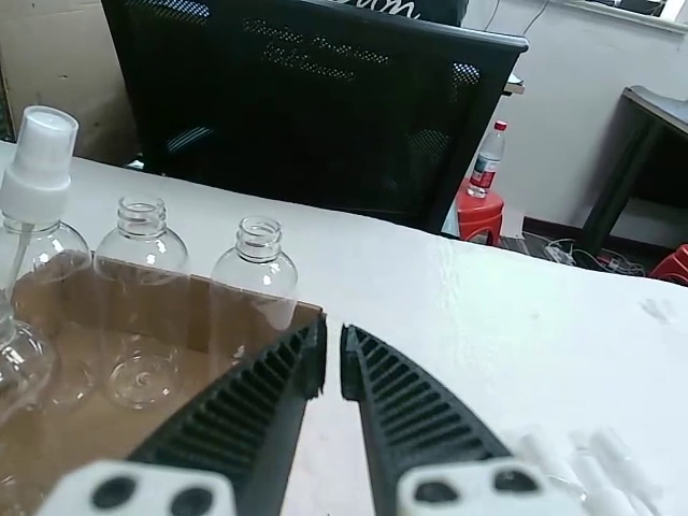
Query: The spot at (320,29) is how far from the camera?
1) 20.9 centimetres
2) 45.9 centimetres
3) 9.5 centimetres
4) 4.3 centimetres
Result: 2
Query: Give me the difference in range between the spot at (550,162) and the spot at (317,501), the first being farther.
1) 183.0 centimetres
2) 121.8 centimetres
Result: 1
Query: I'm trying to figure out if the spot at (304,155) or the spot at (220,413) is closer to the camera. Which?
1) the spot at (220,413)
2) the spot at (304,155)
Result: 1
